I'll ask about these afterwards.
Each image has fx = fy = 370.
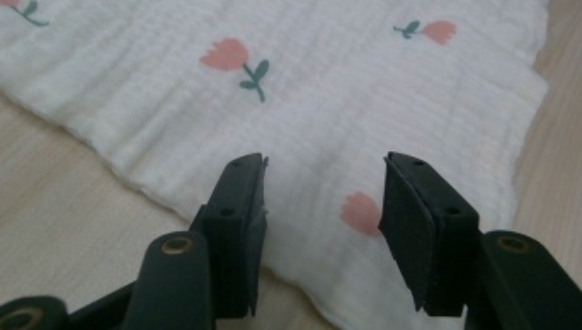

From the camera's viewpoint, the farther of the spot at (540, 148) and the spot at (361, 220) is the spot at (540, 148).
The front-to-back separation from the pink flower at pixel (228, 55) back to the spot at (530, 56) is 36 millimetres.
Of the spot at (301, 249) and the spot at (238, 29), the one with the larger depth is the spot at (238, 29).
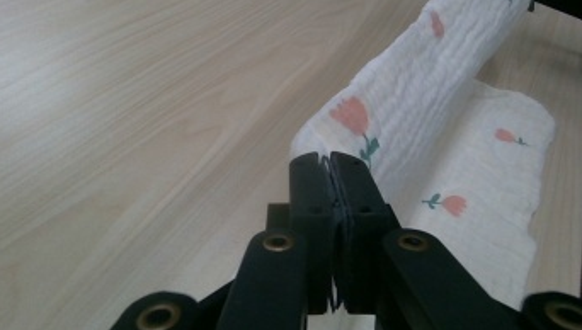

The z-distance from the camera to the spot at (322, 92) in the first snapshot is 146 millimetres.
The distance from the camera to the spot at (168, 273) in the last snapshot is 186 millimetres.
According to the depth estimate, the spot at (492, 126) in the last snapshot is 297 millimetres from the camera.
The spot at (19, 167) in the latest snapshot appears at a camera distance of 208 millimetres.
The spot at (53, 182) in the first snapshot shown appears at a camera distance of 111 millimetres.
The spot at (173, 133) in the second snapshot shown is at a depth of 241 millimetres.
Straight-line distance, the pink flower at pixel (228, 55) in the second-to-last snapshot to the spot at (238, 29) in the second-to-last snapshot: 14 millimetres.
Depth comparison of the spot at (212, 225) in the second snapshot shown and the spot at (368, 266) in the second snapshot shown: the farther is the spot at (212, 225) in the second snapshot shown.
